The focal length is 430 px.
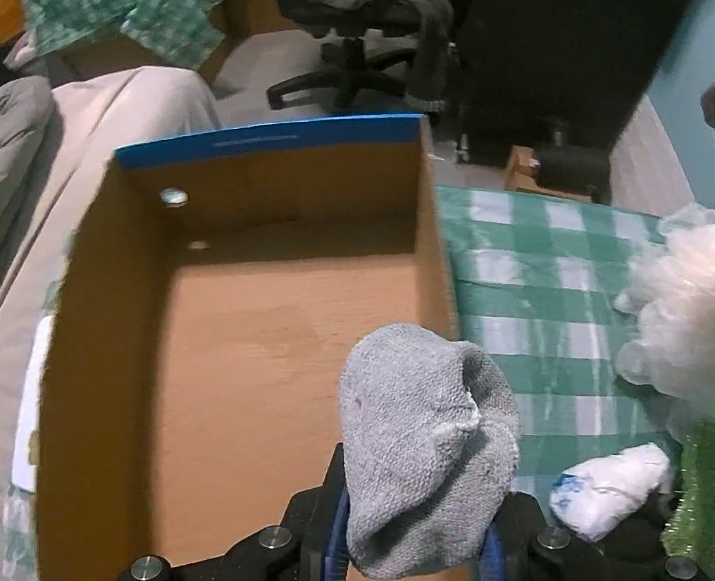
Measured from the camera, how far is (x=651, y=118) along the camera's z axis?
88.1 centimetres

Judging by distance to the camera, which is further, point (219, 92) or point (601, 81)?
point (219, 92)

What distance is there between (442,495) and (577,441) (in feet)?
0.815

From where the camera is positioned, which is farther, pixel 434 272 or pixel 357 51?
pixel 357 51

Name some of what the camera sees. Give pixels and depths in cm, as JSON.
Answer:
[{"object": "cardboard box", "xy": [244, 363], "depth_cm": 31.3}, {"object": "grey sock", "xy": [424, 455], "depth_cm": 7.7}]

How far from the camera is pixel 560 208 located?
362 millimetres

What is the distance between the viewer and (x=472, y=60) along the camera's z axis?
0.955m

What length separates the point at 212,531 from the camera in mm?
256

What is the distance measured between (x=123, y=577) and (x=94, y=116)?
3.735ft

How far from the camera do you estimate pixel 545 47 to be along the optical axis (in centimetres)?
86.3

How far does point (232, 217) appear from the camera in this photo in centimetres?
35.3

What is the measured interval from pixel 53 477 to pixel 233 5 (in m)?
2.044

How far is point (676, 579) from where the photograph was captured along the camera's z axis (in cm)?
4.8

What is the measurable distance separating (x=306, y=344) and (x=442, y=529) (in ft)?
0.810

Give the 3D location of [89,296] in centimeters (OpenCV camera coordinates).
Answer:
(-18.1, -0.2, 25.2)

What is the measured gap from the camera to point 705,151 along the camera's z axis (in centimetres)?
67.6

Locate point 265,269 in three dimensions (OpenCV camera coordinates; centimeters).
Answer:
(-7.5, -1.8, 34.7)

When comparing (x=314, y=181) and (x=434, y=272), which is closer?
(x=434, y=272)
